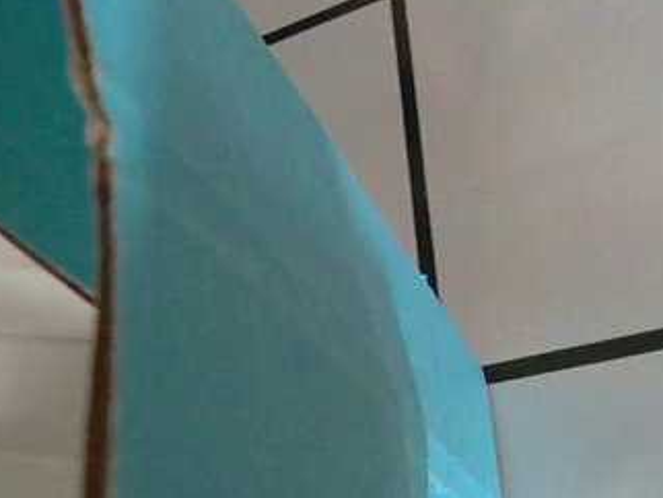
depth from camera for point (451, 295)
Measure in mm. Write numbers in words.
one hundred sixty-seven millimetres
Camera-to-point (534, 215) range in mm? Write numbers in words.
one hundred sixty-five millimetres
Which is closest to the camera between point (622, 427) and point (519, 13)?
point (622, 427)
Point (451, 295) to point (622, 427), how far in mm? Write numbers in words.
forty-four millimetres
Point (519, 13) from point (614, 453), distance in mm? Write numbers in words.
ninety-nine millimetres
